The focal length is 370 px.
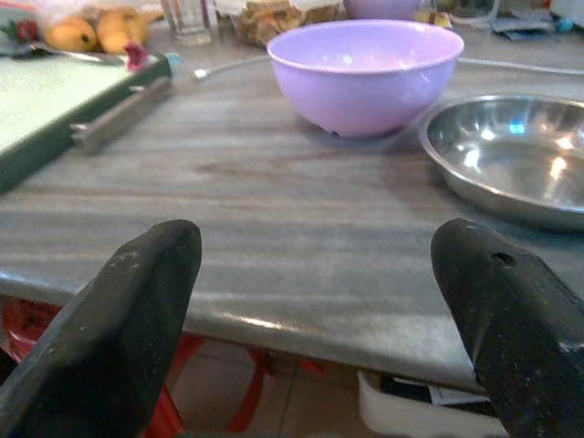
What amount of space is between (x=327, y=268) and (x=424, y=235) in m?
0.06

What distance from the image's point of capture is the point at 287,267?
0.19 metres

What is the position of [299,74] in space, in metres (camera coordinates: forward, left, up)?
(0.241, -0.003, 0.092)

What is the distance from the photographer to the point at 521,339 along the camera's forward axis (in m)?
0.07

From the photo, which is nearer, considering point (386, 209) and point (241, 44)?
point (386, 209)

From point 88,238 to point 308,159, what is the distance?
0.15 m

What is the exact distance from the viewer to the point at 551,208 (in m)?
0.17

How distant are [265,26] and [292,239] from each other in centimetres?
37.9

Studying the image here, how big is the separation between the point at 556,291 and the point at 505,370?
1.8cm

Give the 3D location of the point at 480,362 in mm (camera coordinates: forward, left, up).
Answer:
(77, -39, -31)

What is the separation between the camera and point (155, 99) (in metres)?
0.37

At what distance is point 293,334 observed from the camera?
0.16 m

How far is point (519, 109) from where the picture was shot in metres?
0.25

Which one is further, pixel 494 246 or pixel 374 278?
pixel 374 278

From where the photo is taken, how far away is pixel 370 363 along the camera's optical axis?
0.509ft

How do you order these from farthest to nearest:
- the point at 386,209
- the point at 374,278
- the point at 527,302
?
1. the point at 386,209
2. the point at 374,278
3. the point at 527,302

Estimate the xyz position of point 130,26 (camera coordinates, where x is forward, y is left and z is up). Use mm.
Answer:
(491, 218, 251)

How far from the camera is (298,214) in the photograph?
0.22 m

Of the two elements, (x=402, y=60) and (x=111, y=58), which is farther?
(x=111, y=58)

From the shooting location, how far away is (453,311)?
9.0 cm

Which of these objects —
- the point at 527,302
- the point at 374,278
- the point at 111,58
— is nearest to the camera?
the point at 527,302

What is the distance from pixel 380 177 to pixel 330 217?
0.05m

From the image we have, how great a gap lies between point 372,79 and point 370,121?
1.35 inches
